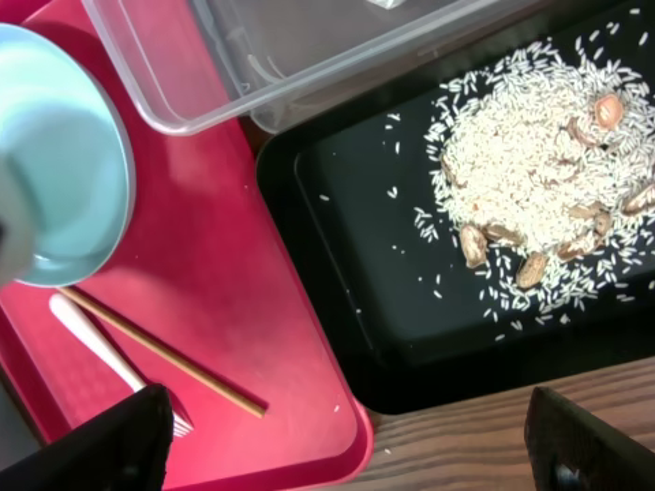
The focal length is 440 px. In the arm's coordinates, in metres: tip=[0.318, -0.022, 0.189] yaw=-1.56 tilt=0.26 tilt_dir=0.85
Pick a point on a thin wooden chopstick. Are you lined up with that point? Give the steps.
Thin wooden chopstick: at (71, 293)
Going straight down, the gripper lands at: (410, 223)
Offset right in the picture ≈ -0.265 m
Offset up in the picture ≈ -0.069 m
Picture right, in the arm's axes = (cos(yaw), sin(yaw)) = (cos(-1.56), sin(-1.56)) = (0.011, -1.000)
Picture up, in the arm's axes = (-sin(yaw), cos(yaw)) = (1.000, 0.011)
Move = offset right × picture right + offset up × picture up = -0.265 × (0.011, -1.000) + (-0.069) × (1.000, 0.011) = (-0.072, 0.264) m
Goal = tip + move = (0.318, -0.022) + (-0.072, 0.264) = (0.246, 0.242) m
Length of the move = √((-0.072)² + 0.264²) = 0.274 m
Lined up (within 0.02 m)? 0.274 ≥ 0.02, so no
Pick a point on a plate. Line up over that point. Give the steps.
Plate: at (7, 94)
Going straight down, the gripper lands at: (410, 223)
Offset right in the picture ≈ -0.289 m
Offset up in the picture ≈ 0.082 m
Picture right, in the arm's axes = (cos(yaw), sin(yaw)) = (cos(-1.56), sin(-1.56)) = (0.011, -1.000)
Picture up, in the arm's axes = (-sin(yaw), cos(yaw)) = (1.000, 0.011)
Move = offset right × picture right + offset up × picture up = -0.289 × (0.011, -1.000) + 0.082 × (1.000, 0.011) = (0.079, 0.290) m
Goal = tip + move = (0.318, -0.022) + (0.079, 0.290) = (0.397, 0.268) m
Length of the move = √(0.079² + 0.290²) = 0.301 m
Lined up before moving (within 0.02 m)? 0.301 ≥ 0.02, so no
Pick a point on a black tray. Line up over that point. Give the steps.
Black tray: at (423, 359)
Going straight down, the gripper lands at: (410, 223)
Offset right in the picture ≈ 0.013 m
Offset up in the picture ≈ -0.095 m
Picture right, in the arm's axes = (cos(yaw), sin(yaw)) = (cos(-1.56), sin(-1.56)) = (0.011, -1.000)
Picture up, in the arm's axes = (-sin(yaw), cos(yaw)) = (1.000, 0.011)
Move = offset right × picture right + offset up × picture up = 0.013 × (0.011, -1.000) + (-0.095) × (1.000, 0.011) = (-0.095, -0.014) m
Goal = tip + move = (0.318, -0.022) + (-0.095, -0.014) = (0.223, -0.036) m
Length of the move = √((-0.095)² + (-0.014)²) = 0.096 m
Lined up before moving (within 0.02 m)? 0.096 ≥ 0.02, so no
